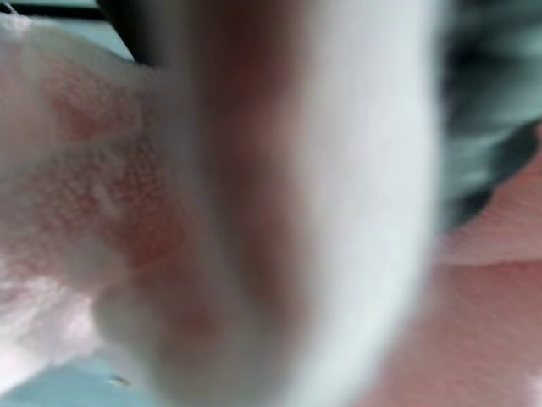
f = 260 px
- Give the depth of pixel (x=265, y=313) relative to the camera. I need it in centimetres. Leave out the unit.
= 6.0
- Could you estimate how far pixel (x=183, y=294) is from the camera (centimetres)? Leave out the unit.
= 6.0
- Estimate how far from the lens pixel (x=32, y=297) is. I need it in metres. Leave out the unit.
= 0.052
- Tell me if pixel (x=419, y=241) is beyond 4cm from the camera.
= yes
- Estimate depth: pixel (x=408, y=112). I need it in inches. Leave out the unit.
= 2.1
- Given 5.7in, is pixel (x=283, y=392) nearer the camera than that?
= yes
